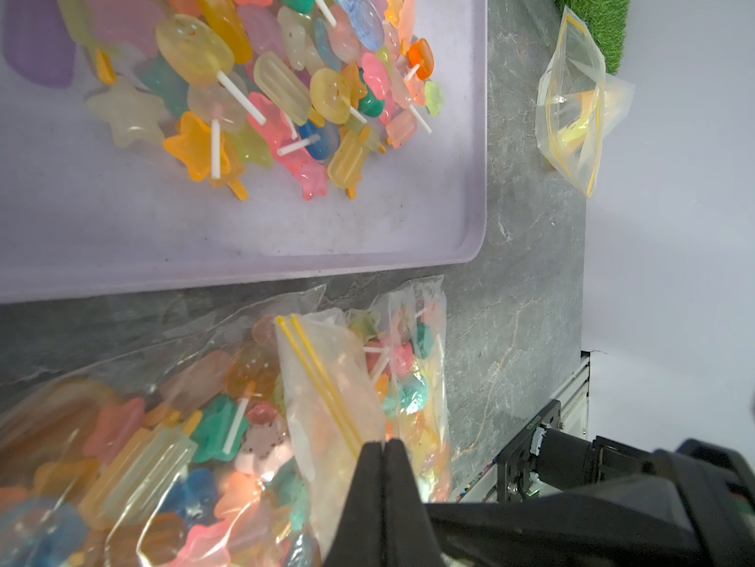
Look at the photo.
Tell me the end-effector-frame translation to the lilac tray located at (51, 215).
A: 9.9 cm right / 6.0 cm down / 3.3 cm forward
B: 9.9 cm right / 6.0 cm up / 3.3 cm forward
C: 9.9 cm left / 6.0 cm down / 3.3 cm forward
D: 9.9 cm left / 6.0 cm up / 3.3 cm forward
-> D: 9.9 cm left / 6.0 cm up / 3.3 cm forward
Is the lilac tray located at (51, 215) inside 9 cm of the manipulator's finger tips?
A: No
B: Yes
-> A: No
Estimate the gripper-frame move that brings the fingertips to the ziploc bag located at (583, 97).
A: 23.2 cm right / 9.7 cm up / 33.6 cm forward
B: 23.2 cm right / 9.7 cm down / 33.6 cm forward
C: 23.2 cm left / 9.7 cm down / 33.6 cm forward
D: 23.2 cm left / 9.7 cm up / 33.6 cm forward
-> A: 23.2 cm right / 9.7 cm up / 33.6 cm forward
